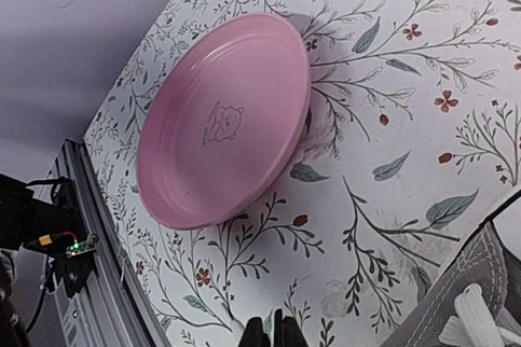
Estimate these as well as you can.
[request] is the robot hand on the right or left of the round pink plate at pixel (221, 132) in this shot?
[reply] right
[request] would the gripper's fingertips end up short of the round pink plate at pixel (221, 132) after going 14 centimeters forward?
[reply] Yep
